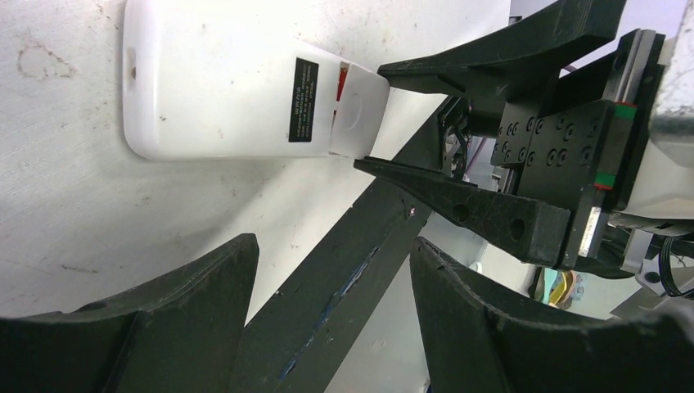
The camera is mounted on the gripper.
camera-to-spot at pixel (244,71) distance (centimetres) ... 12.8
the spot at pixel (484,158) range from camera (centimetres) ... 63.8
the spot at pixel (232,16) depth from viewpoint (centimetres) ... 12.3
